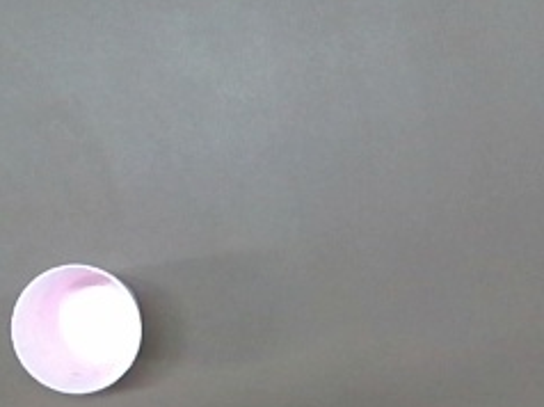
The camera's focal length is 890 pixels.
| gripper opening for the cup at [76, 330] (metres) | 0.085 |
